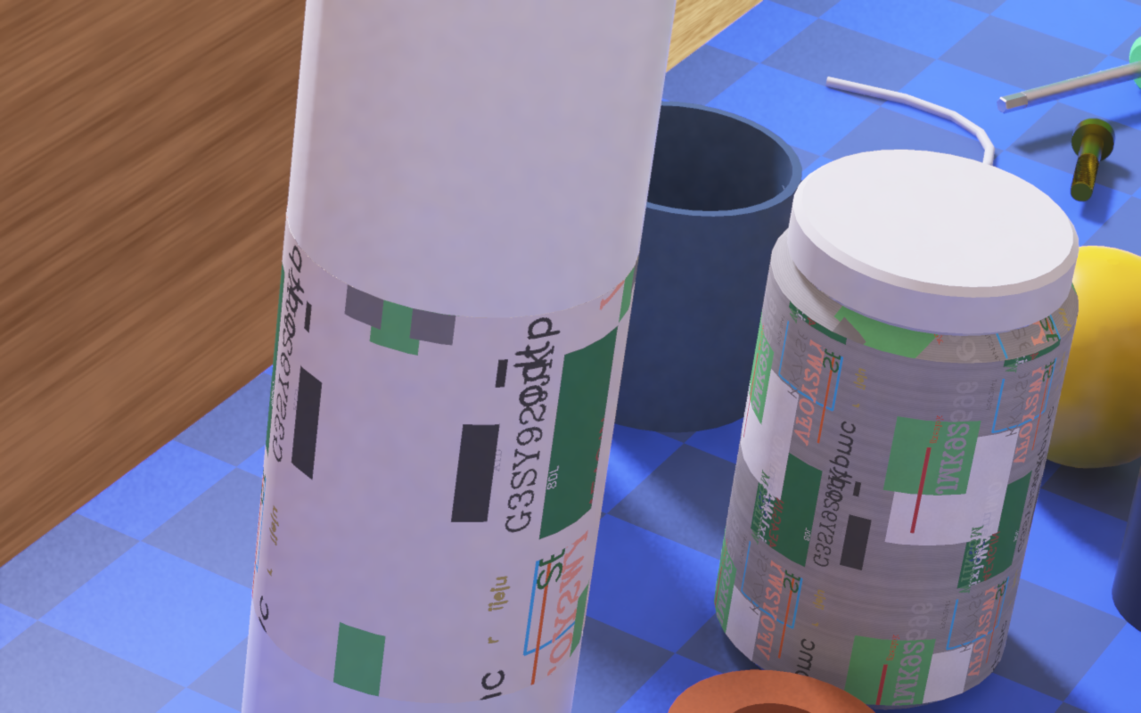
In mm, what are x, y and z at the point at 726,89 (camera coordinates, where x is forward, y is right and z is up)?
(1364, 56, 96)

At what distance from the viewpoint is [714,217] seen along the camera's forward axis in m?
1.124

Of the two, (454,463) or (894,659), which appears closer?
(454,463)

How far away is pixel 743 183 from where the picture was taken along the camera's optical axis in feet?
3.891

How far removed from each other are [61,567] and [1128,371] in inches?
12.64

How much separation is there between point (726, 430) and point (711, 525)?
0.054 metres

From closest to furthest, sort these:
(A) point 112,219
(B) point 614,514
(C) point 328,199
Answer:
(C) point 328,199 → (B) point 614,514 → (A) point 112,219

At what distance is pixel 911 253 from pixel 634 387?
0.591 feet

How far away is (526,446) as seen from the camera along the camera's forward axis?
0.929 m

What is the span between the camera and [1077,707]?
1.065m

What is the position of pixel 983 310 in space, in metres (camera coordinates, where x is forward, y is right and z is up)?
(0.984, 0.107, 0.012)

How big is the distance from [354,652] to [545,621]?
0.049 meters

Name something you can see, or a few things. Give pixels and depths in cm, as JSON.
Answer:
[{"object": "jar", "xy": [898, 425], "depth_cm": 99.7}]

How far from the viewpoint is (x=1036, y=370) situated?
3.284ft

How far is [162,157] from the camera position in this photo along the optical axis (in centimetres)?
164.2

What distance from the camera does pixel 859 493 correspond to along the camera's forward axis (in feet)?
3.316

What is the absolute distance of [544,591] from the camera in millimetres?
960

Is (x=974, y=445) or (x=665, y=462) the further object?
(x=665, y=462)
